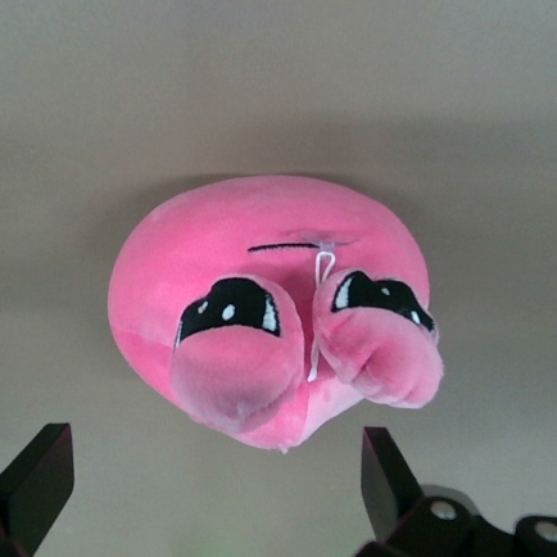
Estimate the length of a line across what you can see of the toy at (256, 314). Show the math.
Real size ≈ 17.2 cm
Endpoints: (126, 358), (424, 259)
Size in pixels = √((424 - 126)² + (358 - 259)²) = 314 px
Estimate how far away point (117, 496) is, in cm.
44.2
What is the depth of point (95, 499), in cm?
44.2
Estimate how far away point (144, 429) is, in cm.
41.2
